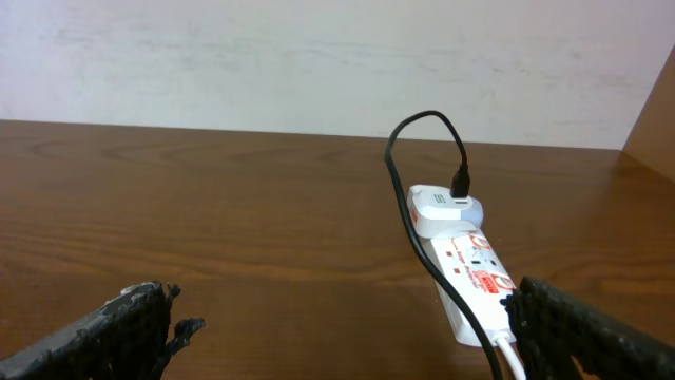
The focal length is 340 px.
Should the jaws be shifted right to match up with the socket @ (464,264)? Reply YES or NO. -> YES
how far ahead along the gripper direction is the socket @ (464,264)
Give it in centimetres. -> 18.4
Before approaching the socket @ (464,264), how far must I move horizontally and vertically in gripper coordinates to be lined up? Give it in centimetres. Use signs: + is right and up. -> [11.8, -12.1]
